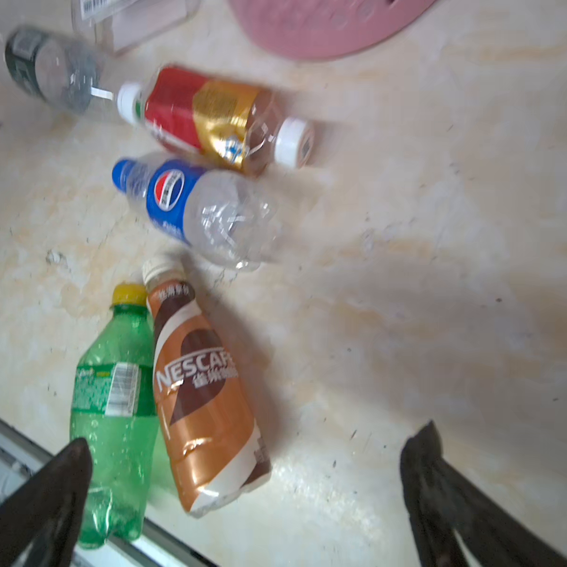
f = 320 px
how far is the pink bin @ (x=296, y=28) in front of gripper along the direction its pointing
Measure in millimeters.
265 mm.
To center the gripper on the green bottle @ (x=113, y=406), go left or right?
Left.
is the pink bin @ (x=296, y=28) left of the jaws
Nope.
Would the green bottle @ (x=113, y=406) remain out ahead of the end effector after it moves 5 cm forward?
Yep.
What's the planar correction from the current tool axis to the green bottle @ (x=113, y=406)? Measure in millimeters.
84 mm left, 72 mm down.
